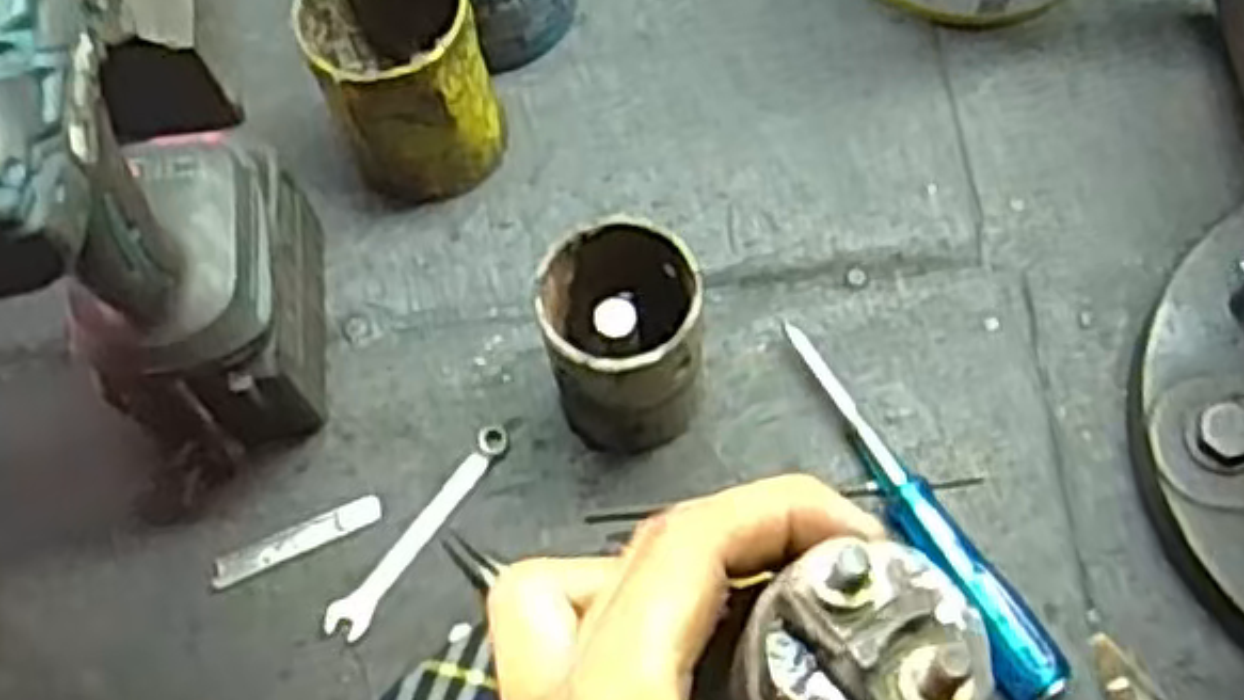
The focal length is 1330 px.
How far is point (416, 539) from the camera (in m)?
0.59
